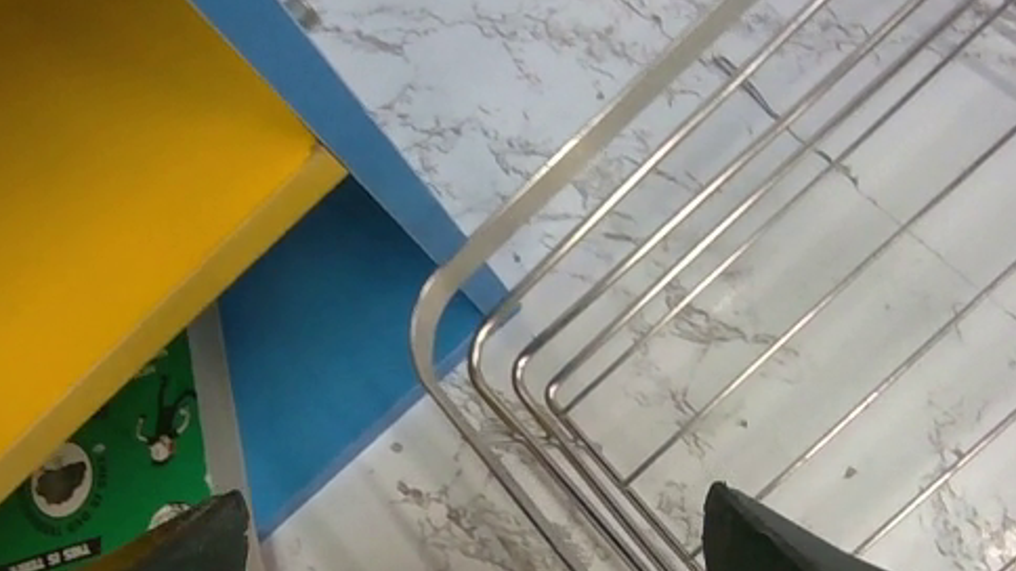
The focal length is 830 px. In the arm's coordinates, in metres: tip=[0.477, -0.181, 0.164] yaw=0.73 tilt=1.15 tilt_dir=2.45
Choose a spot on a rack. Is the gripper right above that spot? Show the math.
Rack: at (870, 324)
Spot straight below the gripper: (611, 558)
Gap right in the picture ~ 0.091 m
Gap up in the picture ~ 0.074 m
Picture right, in the arm's axes = (cos(yaw), sin(yaw)) = (cos(0.73), sin(0.73)) = (0.745, 0.667)
Picture up, in the arm's axes = (-sin(yaw), cos(yaw)) = (-0.667, 0.745)
Move = gap right * picture right + gap up * picture up = 0.091 * (0.745, 0.667) + 0.074 * (-0.667, 0.745) = (0.018, 0.116) m
Goal = tip + move = (0.477, -0.181) + (0.018, 0.116) = (0.495, -0.065) m
Length of the move = sqrt(0.018**2 + 0.116**2) = 0.117 m
Lined up (within 0.02 m)? 0.117 >= 0.02, so no
